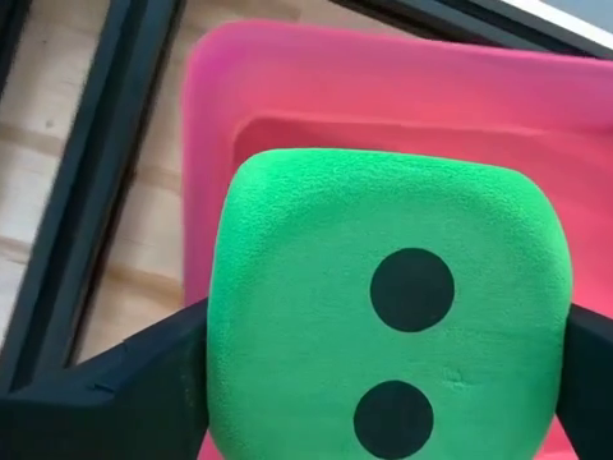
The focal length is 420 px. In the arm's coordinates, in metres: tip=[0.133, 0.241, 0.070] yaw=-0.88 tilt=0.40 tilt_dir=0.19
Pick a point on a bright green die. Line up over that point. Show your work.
Bright green die: pixel (391, 332)
Spot straight below the gripper: (381, 306)
Error right in the picture ≈ -0.005 m, ignoring height (the point only appears right of the landing spot because of the viewpoint)
Error up in the picture ≈ -0.001 m
Picture right, in the arm's axes = (cos(yaw), sin(yaw)) = (cos(-0.88), sin(-0.88)) = (0.637, -0.771)
Picture up, in the arm's axes = (-sin(yaw), cos(yaw)) = (0.771, 0.637)
Move = error right × picture right + error up × picture up = -0.005 × (0.637, -0.771) + (-0.001) × (0.771, 0.637) = (-0.004, 0.003) m
Goal = tip + move = (0.133, 0.241) + (-0.004, 0.003) = (0.129, 0.244) m
Distance to move = √((-0.004)² + 0.003²) = 0.005 m
Already lined up (within 0.02 m)? 0.005 < 0.02, so yes
